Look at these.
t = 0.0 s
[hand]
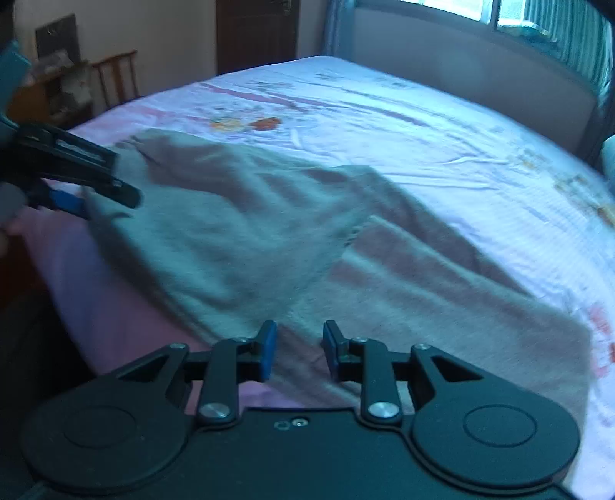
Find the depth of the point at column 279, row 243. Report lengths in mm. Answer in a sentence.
The distance from the camera to the point at column 279, row 243 is 234 millimetres.
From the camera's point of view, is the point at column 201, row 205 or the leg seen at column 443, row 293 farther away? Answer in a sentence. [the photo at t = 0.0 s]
Of the leg seen at column 443, row 293 and the point at column 201, row 205, the one farther from the camera is the point at column 201, row 205.
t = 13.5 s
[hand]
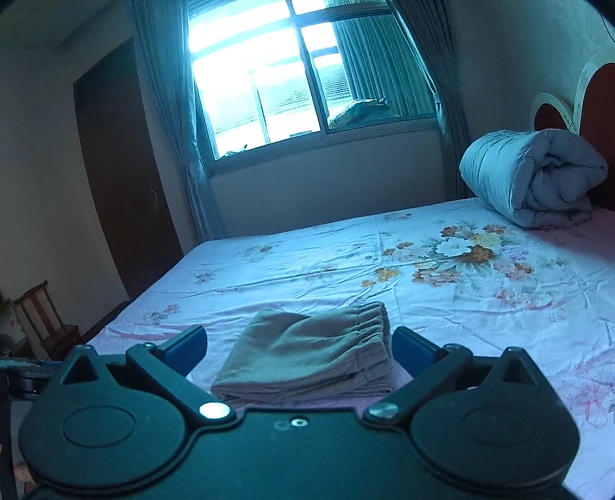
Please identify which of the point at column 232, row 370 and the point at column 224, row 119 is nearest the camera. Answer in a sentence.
Of the two, the point at column 232, row 370 and the point at column 224, row 119, the one nearest the camera is the point at column 232, row 370.
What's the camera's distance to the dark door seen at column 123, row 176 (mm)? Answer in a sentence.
The depth of the dark door seen at column 123, row 176 is 1960 millimetres.
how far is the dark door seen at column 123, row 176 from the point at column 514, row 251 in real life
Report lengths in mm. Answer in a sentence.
A string stretched from the point at column 514, row 251 to the dark door seen at column 123, row 176 would measure 2540 millimetres.
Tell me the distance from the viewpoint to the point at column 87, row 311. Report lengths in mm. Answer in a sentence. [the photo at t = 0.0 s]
Along the camera's viewing axis, the point at column 87, row 311 is 187 millimetres out.
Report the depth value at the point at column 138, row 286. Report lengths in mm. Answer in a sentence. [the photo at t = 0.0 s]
Relative to the camera, the point at column 138, row 286 sits at a depth of 200 millimetres.
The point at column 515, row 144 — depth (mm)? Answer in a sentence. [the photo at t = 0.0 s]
In camera coordinates, the point at column 515, row 144 has a depth of 583 millimetres.
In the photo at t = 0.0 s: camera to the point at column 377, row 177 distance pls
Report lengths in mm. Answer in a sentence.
The range from the camera to the point at column 377, row 177 is 302 millimetres.
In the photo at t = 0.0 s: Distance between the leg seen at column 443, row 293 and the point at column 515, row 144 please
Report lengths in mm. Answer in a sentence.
A straight line from the leg seen at column 443, row 293 to the point at column 515, row 144 would be 707 millimetres long.
